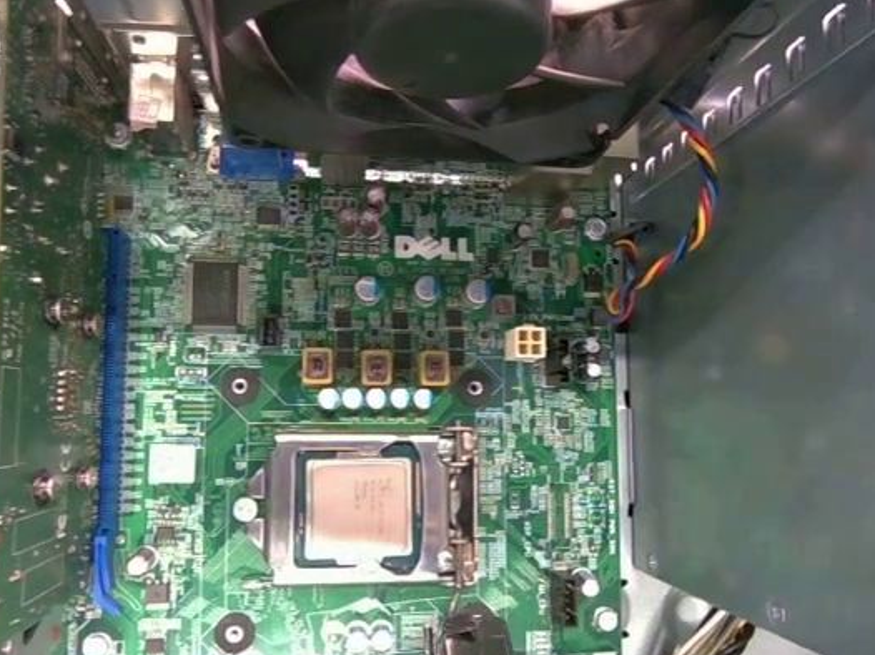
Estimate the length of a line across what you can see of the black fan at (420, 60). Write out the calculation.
Actual size ≈ 9.4 cm
Opposite edges: (208, 60), (694, 60)
Size in the image = 694 - 208 = 486 px
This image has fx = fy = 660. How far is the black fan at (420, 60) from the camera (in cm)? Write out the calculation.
Distance from the camera = focal length · actual size / size in the image = 660 · 9.4 / 486 = 12.8 cm
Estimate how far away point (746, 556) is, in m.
0.170
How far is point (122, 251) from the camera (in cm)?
19.5
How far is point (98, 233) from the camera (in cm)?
18.5
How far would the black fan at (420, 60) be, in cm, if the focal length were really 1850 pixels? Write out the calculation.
Distance from the camera = focal length · actual size / size in the image = 1850 · 9.4 / 486 = 35.8 cm
